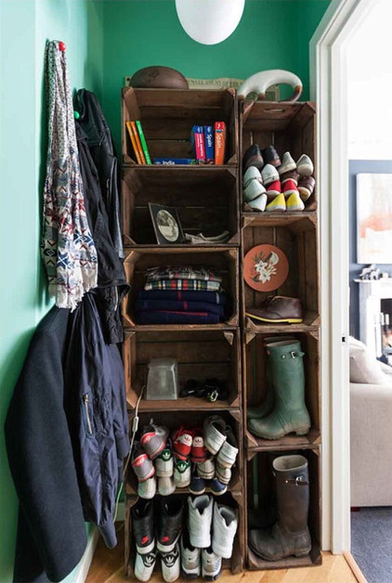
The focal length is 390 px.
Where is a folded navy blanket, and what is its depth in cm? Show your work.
Location: (183, 295)
Edges: (137, 293), (226, 297)
Apparent size = sqrt((226 - 137)^2 + (297 - 293)^2) = 89 px
True size ≈ 35.5 cm
Distance from the camera = focal length * true size / apparent size = 390 * 35.5 / 89 = 155.6 cm
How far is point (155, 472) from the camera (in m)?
1.533
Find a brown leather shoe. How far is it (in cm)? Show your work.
Location: (278, 310)
Edges: (245, 312), (301, 309)
Apparent size = sqrt((301 - 245)^2 + (312 - 309)^2) = 56 px
True size ≈ 22.8 cm
Distance from the camera = focal length * true size / apparent size = 390 * 22.8 / 56 = 158.8 cm
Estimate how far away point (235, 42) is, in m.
1.802
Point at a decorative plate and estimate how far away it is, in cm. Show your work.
Location: (265, 267)
Edges: (261, 291), (269, 245)
Apparent size = sqrt((269 - 261)^2 + (291 - 245)^2) = 47 px
True size ≈ 21.0 cm
Distance from the camera = focal length * true size / apparent size = 390 * 21.0 / 47 = 174.3 cm
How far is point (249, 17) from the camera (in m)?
1.804
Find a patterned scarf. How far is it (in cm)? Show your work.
Location: (65, 195)
Edges: (54, 41), (72, 308)
Apparent size = sqrt((72 - 54)^2 + (308 - 41)^2) = 268 px
True size ≈ 76.4 cm
Distance from the camera = focal length * true size / apparent size = 390 * 76.4 / 268 = 111.2 cm
